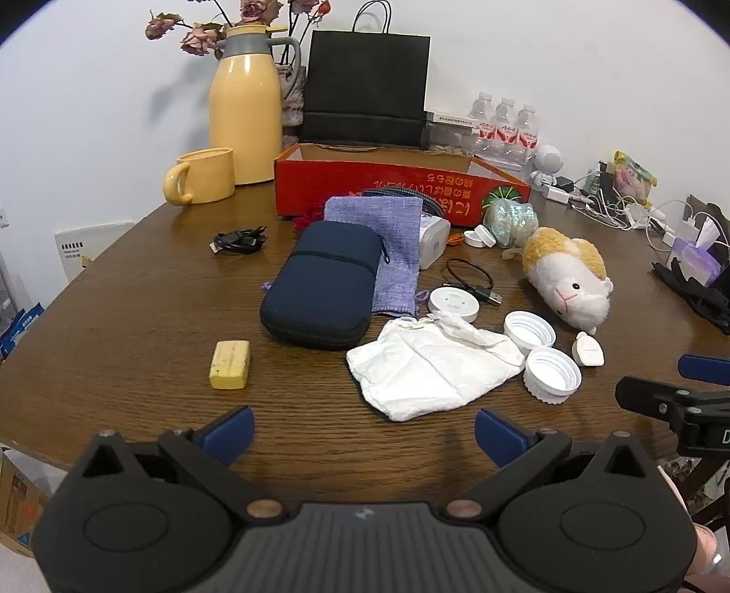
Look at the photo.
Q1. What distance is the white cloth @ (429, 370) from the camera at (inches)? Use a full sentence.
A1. The camera is separated from the white cloth @ (429, 370) by 7.9in.

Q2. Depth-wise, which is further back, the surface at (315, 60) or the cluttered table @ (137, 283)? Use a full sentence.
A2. Ranking the surface at (315, 60) and the cluttered table @ (137, 283) by depth, the farther comes out as the surface at (315, 60).

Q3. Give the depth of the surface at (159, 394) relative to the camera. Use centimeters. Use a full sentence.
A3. Relative to the camera, the surface at (159, 394) sits at a depth of 17.9cm.

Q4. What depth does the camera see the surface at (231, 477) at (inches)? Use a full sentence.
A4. Measured from the camera, the surface at (231, 477) is 2.7in away.

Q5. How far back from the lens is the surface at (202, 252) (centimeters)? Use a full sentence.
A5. The surface at (202, 252) lies at roughly 32.9cm from the camera.

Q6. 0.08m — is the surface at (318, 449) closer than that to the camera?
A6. No

